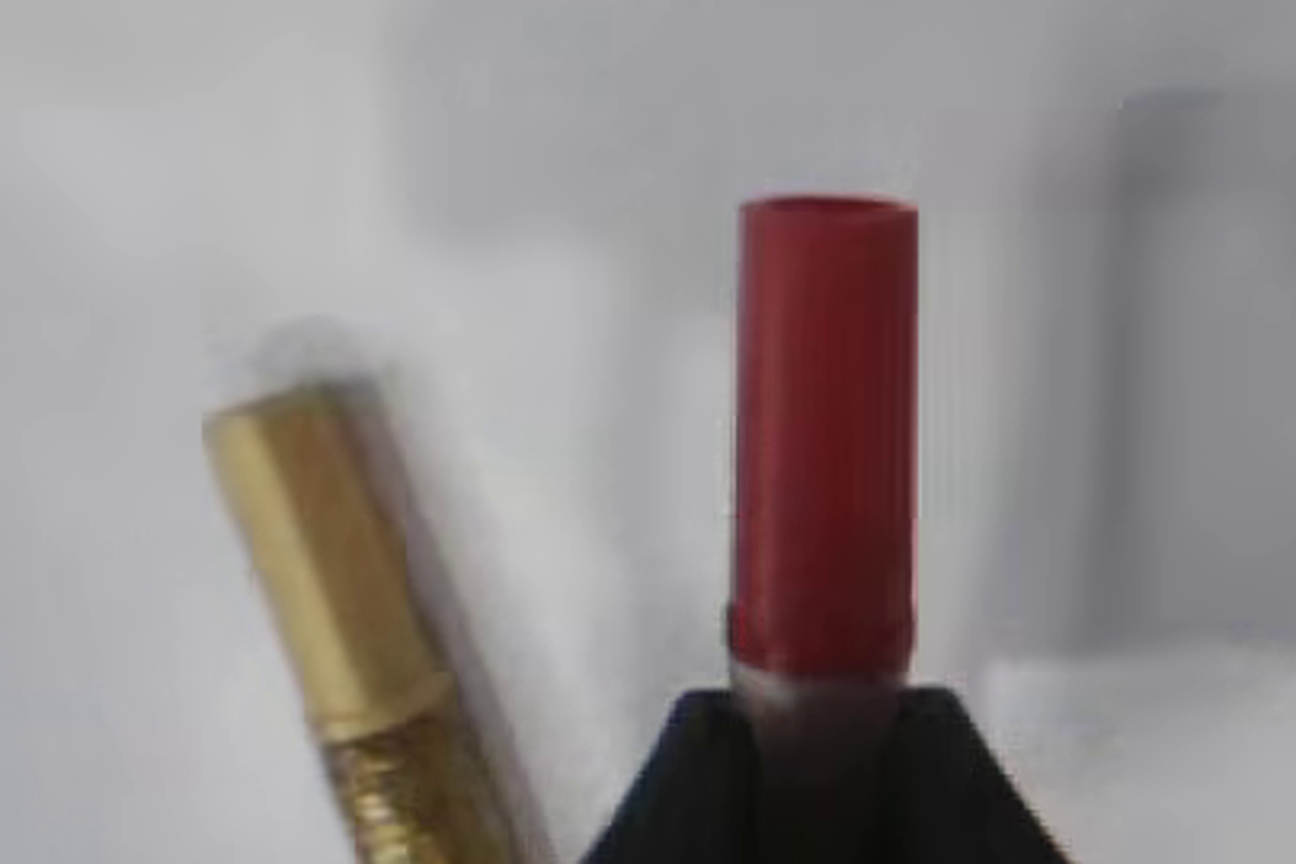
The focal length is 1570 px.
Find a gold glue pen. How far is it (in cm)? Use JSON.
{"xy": [408, 769], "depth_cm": 15.5}
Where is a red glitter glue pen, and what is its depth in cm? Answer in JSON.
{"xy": [827, 283], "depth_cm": 10.2}
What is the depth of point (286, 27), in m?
0.147
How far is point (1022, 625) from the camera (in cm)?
14.3
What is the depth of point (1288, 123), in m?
0.125
